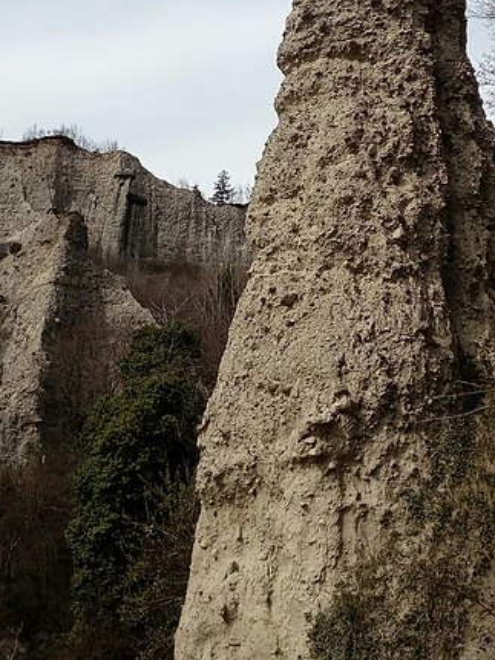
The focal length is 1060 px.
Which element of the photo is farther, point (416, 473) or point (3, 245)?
point (3, 245)

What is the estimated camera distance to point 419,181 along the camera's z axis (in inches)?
281

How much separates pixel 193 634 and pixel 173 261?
1283 inches

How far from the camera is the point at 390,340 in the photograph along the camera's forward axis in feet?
21.9

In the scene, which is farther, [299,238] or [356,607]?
[299,238]

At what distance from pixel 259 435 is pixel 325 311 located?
90 cm

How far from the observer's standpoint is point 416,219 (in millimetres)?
7017

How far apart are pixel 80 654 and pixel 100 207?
26395mm

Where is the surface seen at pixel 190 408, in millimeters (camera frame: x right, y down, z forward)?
(-769, 1054, 14792)

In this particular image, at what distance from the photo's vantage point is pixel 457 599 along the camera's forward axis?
19.6ft

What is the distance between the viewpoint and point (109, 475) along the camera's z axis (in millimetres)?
13925

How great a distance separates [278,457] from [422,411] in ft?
3.14

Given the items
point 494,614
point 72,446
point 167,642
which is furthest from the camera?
point 72,446

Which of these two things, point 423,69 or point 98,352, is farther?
point 98,352

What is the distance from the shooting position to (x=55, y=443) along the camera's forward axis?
60.7ft

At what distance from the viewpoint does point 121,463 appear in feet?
45.9

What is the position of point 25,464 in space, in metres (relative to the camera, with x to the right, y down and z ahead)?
(-3.64, 2.19, 18.04)

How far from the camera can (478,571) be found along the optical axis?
607 centimetres

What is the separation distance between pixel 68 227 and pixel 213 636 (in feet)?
48.5

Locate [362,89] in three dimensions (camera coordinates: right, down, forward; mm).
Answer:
(826, -1731, 7493)

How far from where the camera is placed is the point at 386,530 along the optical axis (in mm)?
6295

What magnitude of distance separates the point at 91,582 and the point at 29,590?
189 cm

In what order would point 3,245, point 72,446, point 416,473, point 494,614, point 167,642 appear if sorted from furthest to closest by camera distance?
point 3,245 > point 72,446 > point 167,642 > point 416,473 > point 494,614
